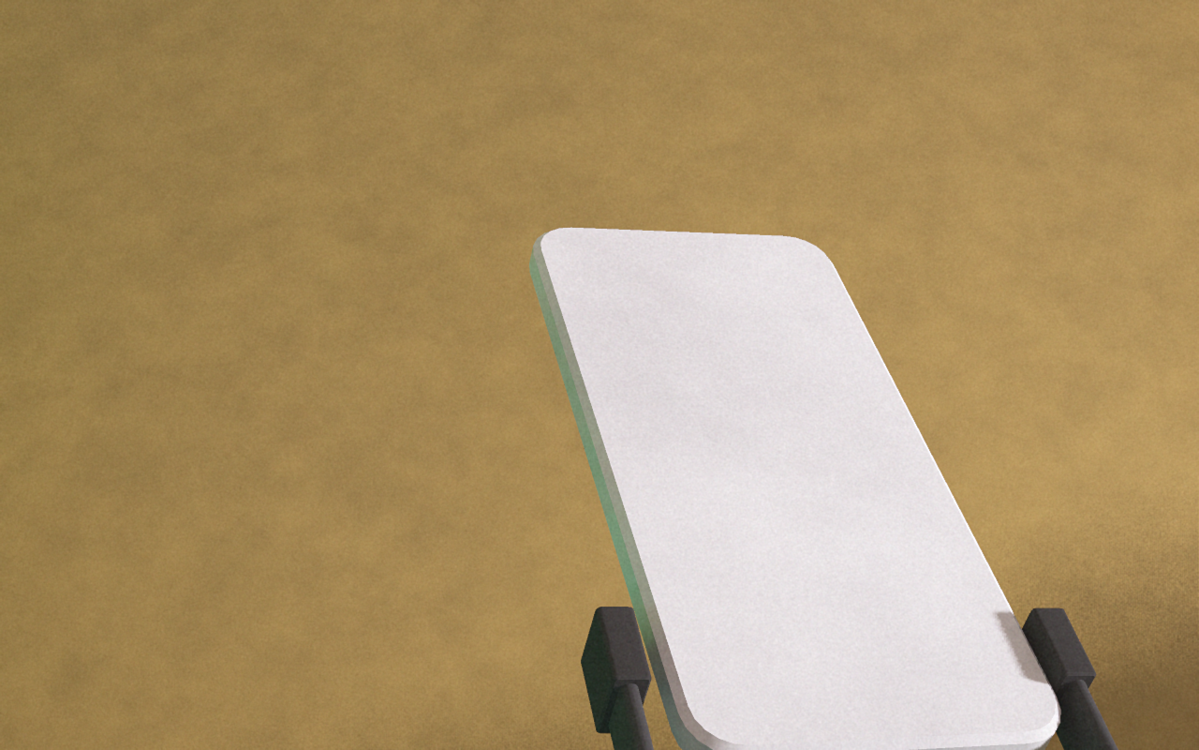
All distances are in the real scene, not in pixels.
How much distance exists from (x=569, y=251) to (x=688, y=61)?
162.4 cm

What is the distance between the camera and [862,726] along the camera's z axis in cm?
30.9

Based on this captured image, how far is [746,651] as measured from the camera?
0.317 m

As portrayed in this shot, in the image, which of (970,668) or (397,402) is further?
(397,402)

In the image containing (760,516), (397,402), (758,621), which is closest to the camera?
(758,621)

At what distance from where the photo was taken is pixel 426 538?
1609mm

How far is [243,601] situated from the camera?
1.572 metres

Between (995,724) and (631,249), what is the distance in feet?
0.469

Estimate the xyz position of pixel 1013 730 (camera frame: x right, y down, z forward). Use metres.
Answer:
(0.073, 0.063, 0.315)

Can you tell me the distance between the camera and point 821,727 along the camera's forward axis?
30.7cm

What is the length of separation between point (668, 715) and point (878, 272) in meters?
1.518

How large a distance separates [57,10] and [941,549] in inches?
74.91

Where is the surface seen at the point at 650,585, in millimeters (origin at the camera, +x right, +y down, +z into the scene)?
(9, 38, 325)

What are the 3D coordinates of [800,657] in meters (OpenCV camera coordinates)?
(0.036, 0.050, 0.318)

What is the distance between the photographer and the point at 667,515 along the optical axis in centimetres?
34.0

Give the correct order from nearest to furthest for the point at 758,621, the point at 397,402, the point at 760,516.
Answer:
the point at 758,621
the point at 760,516
the point at 397,402

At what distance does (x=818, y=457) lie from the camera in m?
0.363

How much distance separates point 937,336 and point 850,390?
1388mm

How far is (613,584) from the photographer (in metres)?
1.576

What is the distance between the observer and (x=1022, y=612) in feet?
5.089

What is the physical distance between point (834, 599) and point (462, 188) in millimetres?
1573
